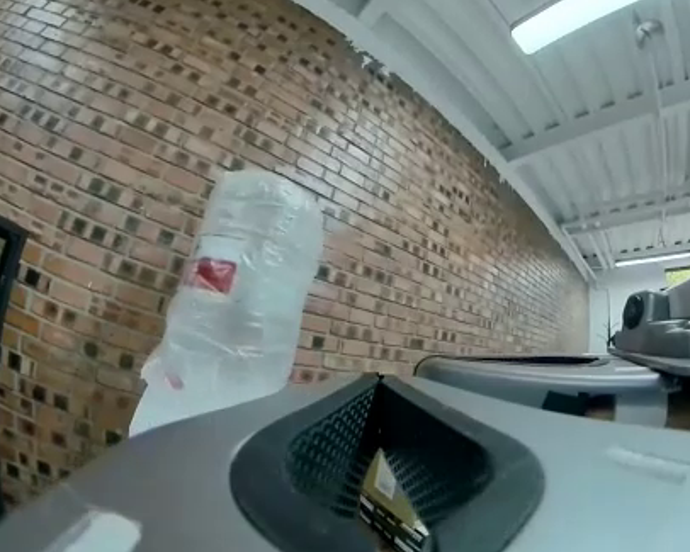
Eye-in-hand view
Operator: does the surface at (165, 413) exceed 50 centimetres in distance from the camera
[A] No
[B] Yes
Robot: A
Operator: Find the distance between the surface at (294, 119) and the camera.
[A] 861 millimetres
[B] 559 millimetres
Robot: A
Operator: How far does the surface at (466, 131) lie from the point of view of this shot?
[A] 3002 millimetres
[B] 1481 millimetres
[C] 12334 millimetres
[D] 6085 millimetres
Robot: B
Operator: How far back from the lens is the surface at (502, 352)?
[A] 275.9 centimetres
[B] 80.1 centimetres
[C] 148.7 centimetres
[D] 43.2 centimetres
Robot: C
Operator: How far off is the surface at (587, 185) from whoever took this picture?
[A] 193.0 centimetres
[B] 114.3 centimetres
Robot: A
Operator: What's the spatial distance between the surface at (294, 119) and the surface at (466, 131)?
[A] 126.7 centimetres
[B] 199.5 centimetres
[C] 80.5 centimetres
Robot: A
